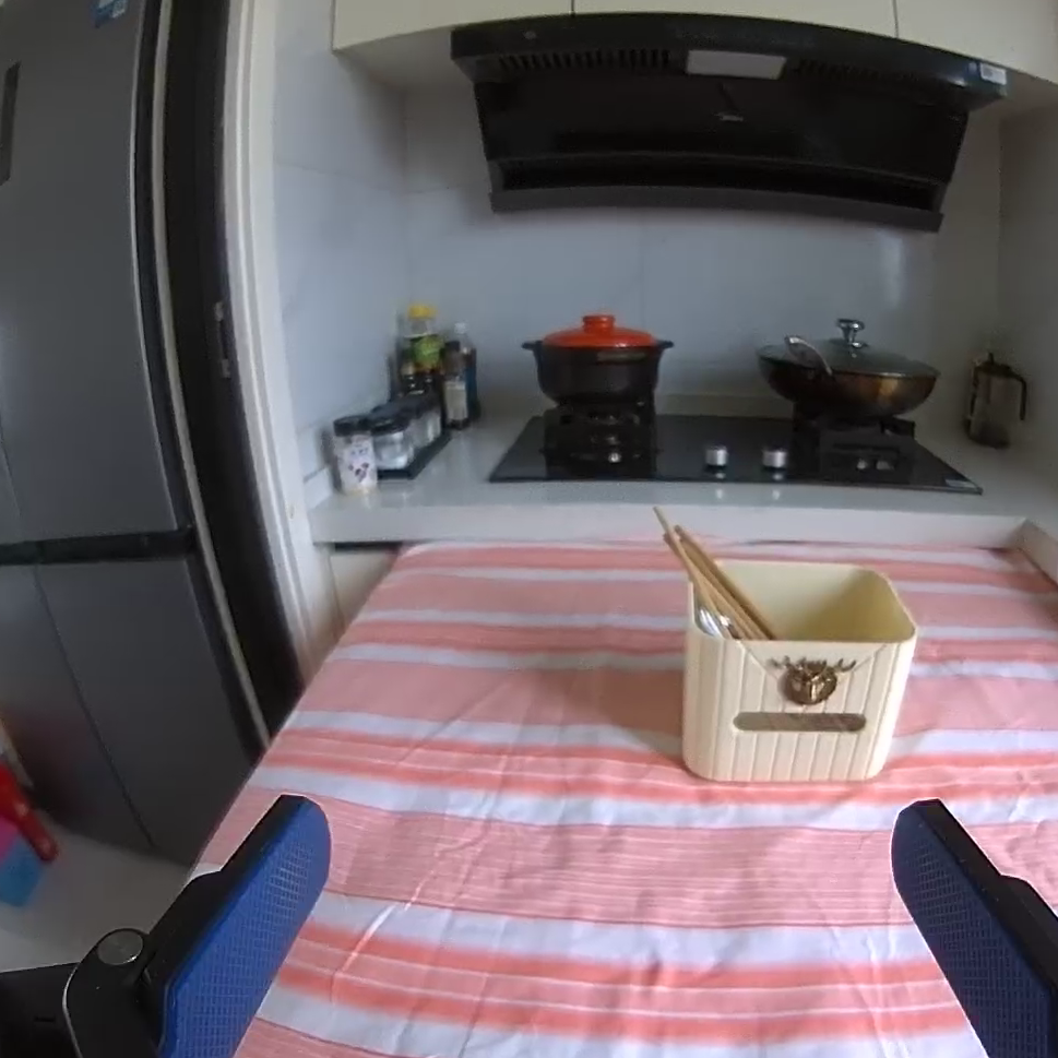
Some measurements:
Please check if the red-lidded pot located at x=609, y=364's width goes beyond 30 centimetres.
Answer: No.
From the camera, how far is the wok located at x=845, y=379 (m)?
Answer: It's roughly 0.935 metres from the lens.
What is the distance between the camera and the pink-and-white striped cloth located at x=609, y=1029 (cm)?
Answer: Depth: 31.6 centimetres.
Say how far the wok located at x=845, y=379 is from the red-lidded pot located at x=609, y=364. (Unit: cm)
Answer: Straight line: 36.6 centimetres.
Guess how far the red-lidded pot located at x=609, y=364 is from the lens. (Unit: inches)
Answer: 39.8 inches, roughly.
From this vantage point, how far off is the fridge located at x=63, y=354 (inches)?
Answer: Depth: 28.1 inches.
